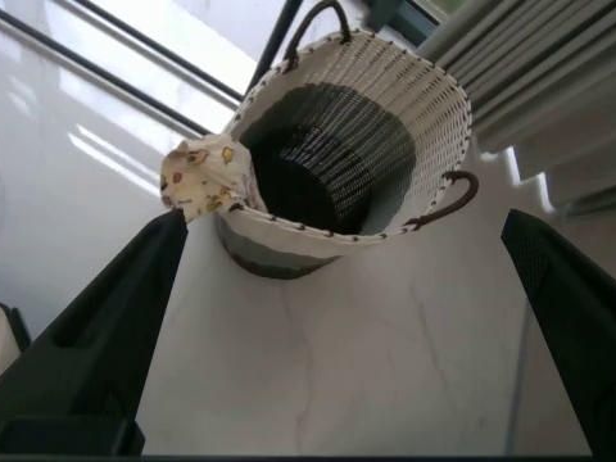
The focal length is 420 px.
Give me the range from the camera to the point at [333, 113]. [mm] The range from the camera to the point at [333, 113] is 933mm.
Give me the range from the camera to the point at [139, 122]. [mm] The range from the camera to the point at [139, 122] is 975mm.
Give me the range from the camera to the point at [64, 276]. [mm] The range from the camera to the point at [64, 276] is 832mm.
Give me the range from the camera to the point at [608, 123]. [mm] The range from the camera to the point at [608, 123] is 1207mm.
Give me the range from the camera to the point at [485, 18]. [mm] The range from the camera to the point at [485, 18] is 1079mm.
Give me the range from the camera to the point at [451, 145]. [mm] The range from the camera to the point at [451, 145] is 789mm.
